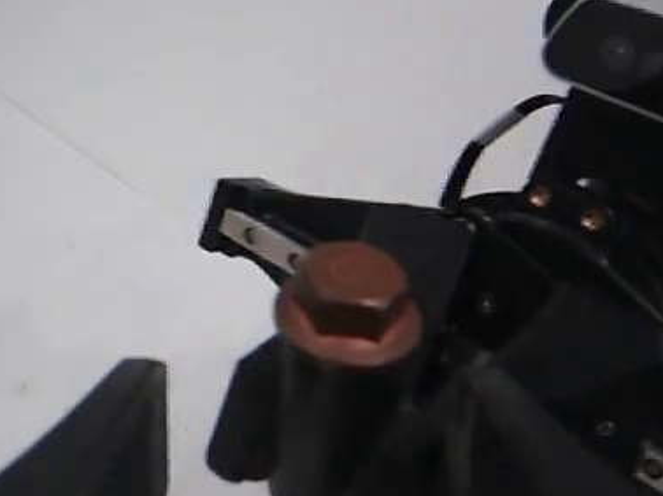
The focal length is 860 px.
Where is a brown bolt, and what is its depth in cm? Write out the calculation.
Location: (348, 312)
Edge pixels: (276, 304), (414, 304)
Apparent size = 414 - 276 = 138 px
True size ≈ 2.0 cm
Distance from the camera = focal length · true size / apparent size = 860 · 2.0 / 138 = 12.5 cm
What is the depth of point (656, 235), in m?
0.207
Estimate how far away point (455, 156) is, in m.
0.691
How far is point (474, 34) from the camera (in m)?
0.655
